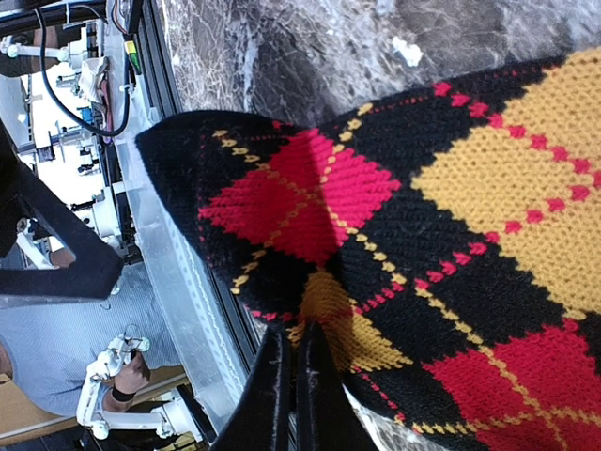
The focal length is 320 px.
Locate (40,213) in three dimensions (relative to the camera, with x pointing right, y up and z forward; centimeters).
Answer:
(-11.4, 0.5, 11.5)

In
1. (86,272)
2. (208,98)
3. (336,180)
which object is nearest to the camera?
(336,180)

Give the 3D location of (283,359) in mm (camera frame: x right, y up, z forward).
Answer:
(-2, -35, 79)

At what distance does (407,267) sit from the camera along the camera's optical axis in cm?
7.4

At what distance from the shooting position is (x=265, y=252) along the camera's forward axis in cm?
9.0

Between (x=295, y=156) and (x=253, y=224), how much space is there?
2.2cm

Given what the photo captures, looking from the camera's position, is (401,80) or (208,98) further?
(208,98)

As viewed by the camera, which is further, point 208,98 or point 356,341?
point 208,98

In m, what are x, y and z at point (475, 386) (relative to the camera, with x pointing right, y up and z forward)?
(0.045, -0.039, 0.063)

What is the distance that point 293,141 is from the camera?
9.0cm

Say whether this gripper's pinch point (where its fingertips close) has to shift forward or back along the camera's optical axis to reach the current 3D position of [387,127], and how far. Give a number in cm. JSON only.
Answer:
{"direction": "back", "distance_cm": 2.5}

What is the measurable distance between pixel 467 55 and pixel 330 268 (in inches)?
2.69

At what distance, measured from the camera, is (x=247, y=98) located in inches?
4.58

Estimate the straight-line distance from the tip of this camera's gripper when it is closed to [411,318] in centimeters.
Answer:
4.5

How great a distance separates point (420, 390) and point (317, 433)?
34 millimetres

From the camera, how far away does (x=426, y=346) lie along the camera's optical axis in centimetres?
7.4

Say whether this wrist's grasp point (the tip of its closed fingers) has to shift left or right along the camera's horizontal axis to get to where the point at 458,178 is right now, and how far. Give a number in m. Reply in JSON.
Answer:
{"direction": "right", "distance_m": 0.032}

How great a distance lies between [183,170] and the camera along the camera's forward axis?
0.09 m

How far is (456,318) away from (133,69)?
330 millimetres

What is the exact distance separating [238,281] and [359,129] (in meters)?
0.05

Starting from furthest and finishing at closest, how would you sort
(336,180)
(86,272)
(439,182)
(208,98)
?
(208,98), (86,272), (336,180), (439,182)

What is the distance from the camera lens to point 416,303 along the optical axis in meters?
0.07

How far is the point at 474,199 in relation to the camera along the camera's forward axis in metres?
0.06

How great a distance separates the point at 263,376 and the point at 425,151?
6.4cm

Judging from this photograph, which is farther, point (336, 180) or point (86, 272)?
point (86, 272)

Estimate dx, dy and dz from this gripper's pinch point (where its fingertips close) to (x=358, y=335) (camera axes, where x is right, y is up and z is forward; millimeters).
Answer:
(20, 18, 0)

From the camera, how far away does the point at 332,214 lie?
9.2cm
